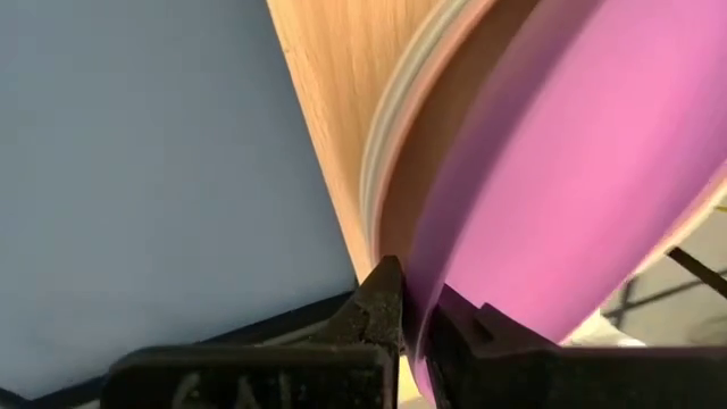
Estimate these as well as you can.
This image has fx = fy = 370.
[INFO] camera depth of point <442, 342>: 71mm.
[INFO] point <309, 153> to point <442, 342> straight line: 157mm.
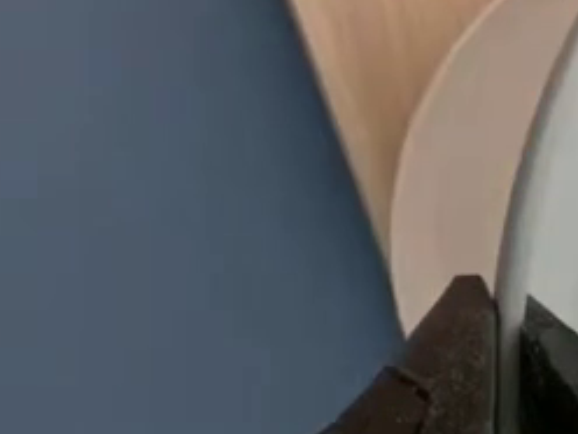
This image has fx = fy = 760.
[INFO] camera depth of point <453, 428>: 64mm.
[INFO] the cream plate at <469, 148> to point <106, 376> straight line: 164mm.
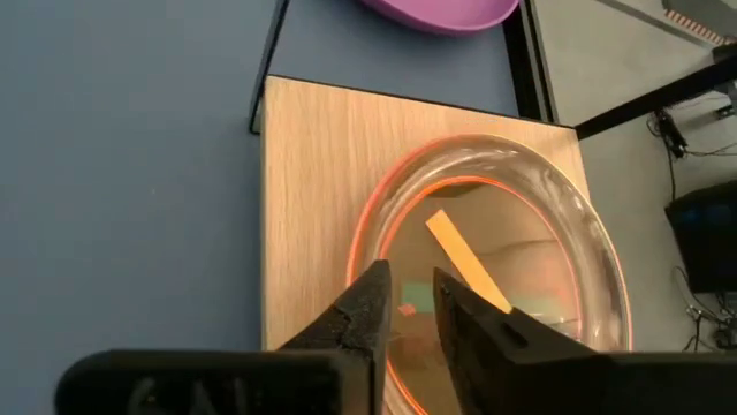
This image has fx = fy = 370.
[INFO] camera depth of point <361, 186>: 164mm.
[INFO] point <32, 280> to point <455, 190> straight line: 180mm.
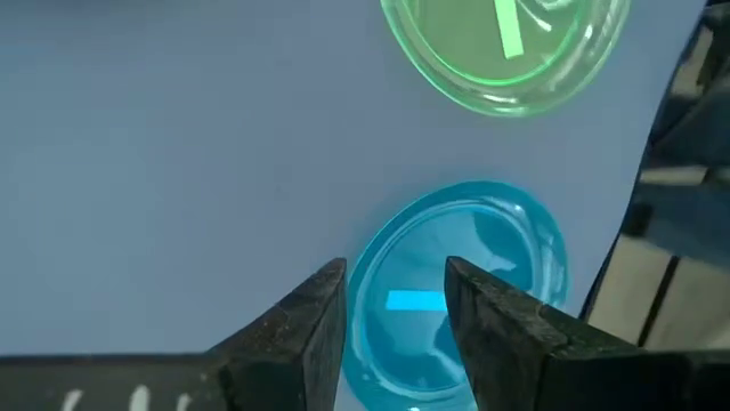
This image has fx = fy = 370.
[INFO] camera depth of the cyan plate at <462, 234>: 217mm.
[INFO] point <382, 224> to the cyan plate at <462, 234> straight line: 52mm.
